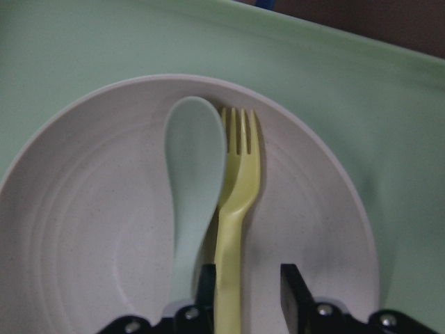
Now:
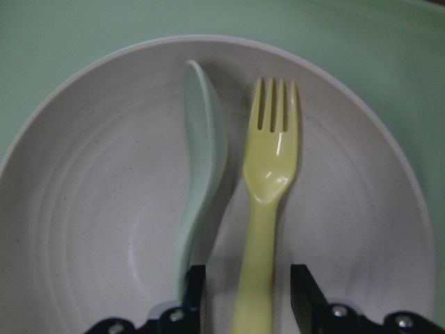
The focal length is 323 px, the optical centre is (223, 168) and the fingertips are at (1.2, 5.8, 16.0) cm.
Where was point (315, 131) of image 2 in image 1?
[275, 153]
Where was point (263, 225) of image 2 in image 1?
[232, 238]
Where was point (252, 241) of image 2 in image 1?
[222, 253]
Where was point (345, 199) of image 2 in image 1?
[303, 212]
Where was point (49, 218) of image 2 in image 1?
[40, 238]
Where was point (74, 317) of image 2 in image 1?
[65, 329]
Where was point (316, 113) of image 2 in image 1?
[274, 138]
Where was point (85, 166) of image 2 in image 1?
[73, 190]
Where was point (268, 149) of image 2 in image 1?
[233, 169]
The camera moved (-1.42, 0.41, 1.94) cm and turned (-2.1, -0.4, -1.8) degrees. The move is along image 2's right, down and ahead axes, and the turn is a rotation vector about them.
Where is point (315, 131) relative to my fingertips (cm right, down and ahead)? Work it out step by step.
Same point in image 1: (275, 153)
Lens distortion: small
Without the rotation = (275, 153) rotated by (2.1, 0.4, 1.8) degrees = (278, 143)
Parallax in x = 278 - 315 = -37 px
Pixels from centre = 278 - 223 = 55 px
Depth = (focal length · move right - pixels from centre · move ahead) / parallax = (323 · (-1.42) - 55 · 1.94) / (-37) = (-458.66 - 106.7) / (-37) = -565.36 / (-37) = 15.3 cm
Right of the camera = (x - centre x) · depth / focal length = (315 - 223) · 15.3 / 323 = 4.4 cm
Down from the camera = (y - centre y) · depth / focal length = (131 - 168) · 15.3 / 323 = -1.8 cm
Offset = (right, down, depth) - fingertips = (4.4, -1.8, 15.3) - (1.2, 5.8, 16.0) = (3.2, -7.6, -0.7) cm
Is that point where the fingertips would close? no
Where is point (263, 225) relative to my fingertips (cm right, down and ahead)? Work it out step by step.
Same point in image 1: (232, 238)
Lens distortion: small
Without the rotation = (232, 238) rotated by (2.1, 0.4, 1.8) degrees = (232, 226)
Parallax in x = 232 - 263 = -31 px
Pixels from centre = 232 - 223 = 9 px
Depth = (focal length · move right - pixels from centre · move ahead) / parallax = (323 · (-1.42) - 9 · 1.94) / (-31) = (-458.66 - 17.46) / (-31) = -476.12 / (-31) = 15.4 cm
Right of the camera = (x - centre x) · depth / focal length = (263 - 223) · 15.4 / 323 = 1.9 cm
Down from the camera = (y - centre y) · depth / focal length = (225 - 168) · 15.4 / 323 = 2.7 cm
Offset = (right, down, depth) - fingertips = (1.9, 2.7, 15.4) - (1.2, 5.8, 16.0) = (0.7, -3.1, -0.6) cm
Is that point where the fingertips would close? no
